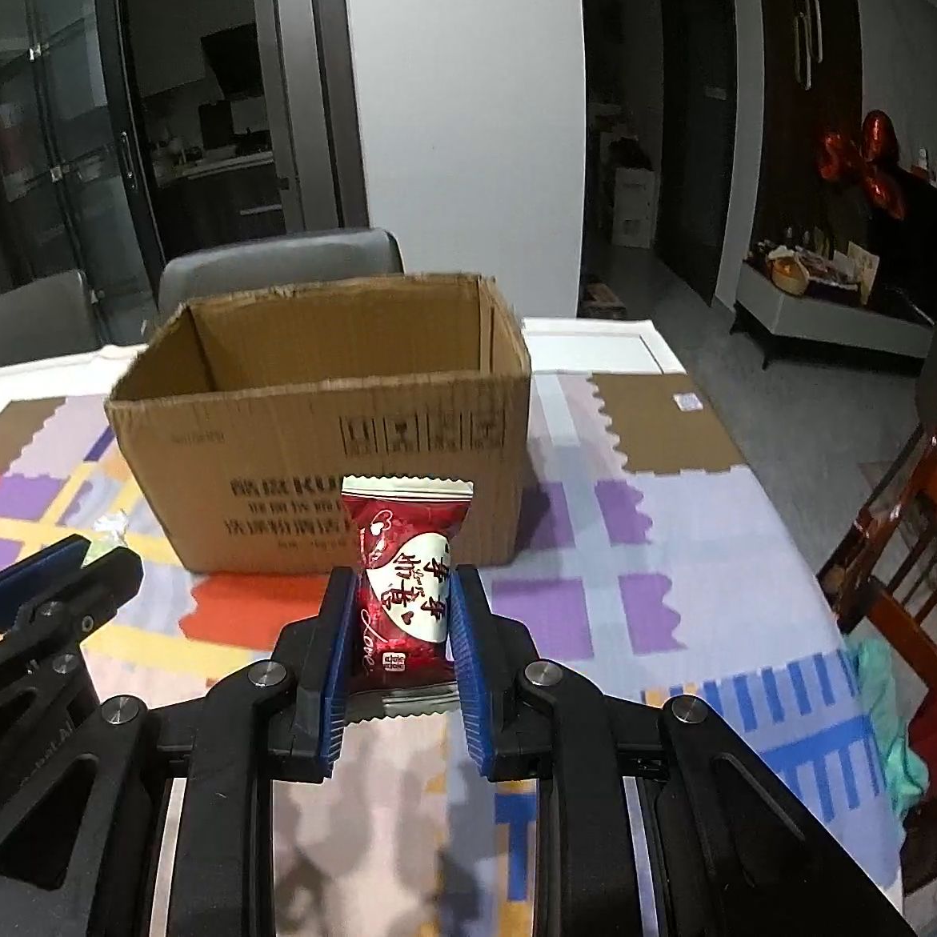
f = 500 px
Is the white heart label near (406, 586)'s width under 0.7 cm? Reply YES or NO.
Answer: NO
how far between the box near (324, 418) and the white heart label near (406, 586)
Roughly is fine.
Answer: roughly 0.14 m
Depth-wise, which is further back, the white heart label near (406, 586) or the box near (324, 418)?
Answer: The box is farther.
